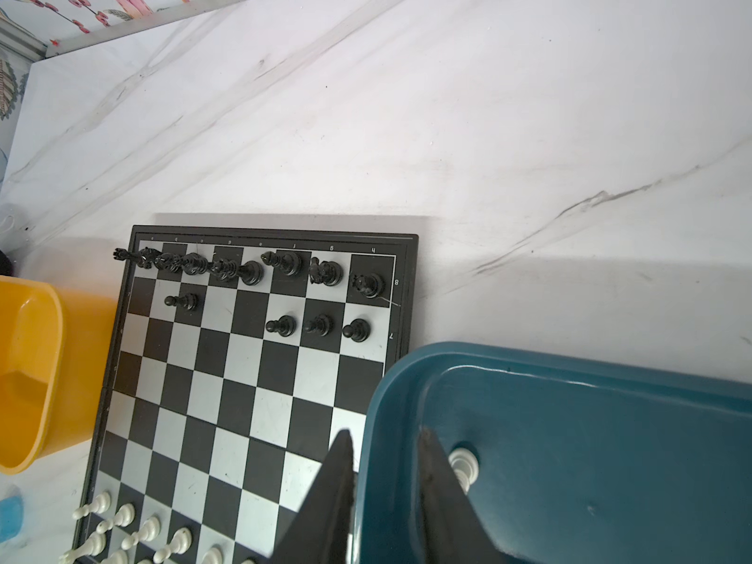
If the robot shifts sideways to the camera's left, does it go away from or toward the board at x=229, y=402?
toward
For someone behind the camera facing the same way, is the board at x=229, y=402 on their left-hand side?
yes
